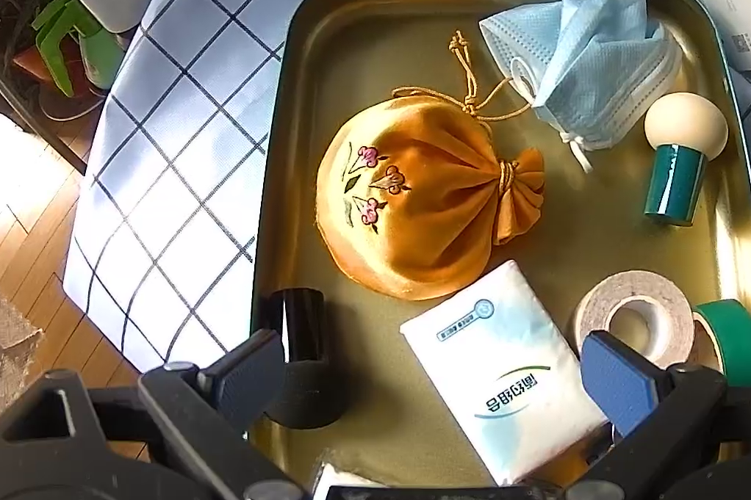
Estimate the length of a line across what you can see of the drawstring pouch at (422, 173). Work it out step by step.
Actual size ≈ 7.5 cm
Edge pixels: (369, 107), (489, 256)
Apparent size = √((489 - 369)² + (256 - 107)²) = 191 px
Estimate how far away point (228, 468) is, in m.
0.06
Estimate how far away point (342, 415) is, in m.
0.22
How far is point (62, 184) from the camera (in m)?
0.69
